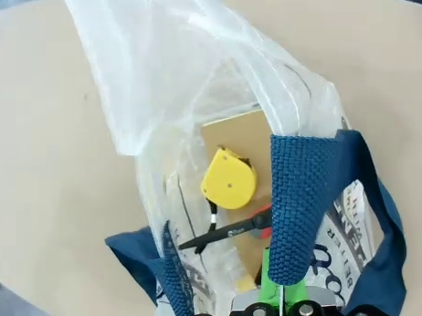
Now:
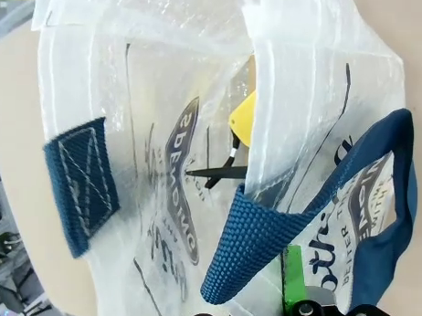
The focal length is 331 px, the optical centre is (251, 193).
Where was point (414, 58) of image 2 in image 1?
[394, 132]
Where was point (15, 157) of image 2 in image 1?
[2, 120]
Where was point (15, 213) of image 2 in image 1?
out of view
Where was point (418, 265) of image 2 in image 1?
out of view
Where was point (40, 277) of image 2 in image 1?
out of view
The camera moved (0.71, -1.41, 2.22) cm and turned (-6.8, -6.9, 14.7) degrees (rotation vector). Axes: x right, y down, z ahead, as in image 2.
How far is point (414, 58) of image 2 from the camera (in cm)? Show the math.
In image 1: (394, 132)
Lens distortion: too large to triangulate
Depth: about 28.1 cm
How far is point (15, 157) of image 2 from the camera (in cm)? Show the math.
In image 1: (2, 120)
Lens distortion: too large to triangulate
Depth: about 50.0 cm
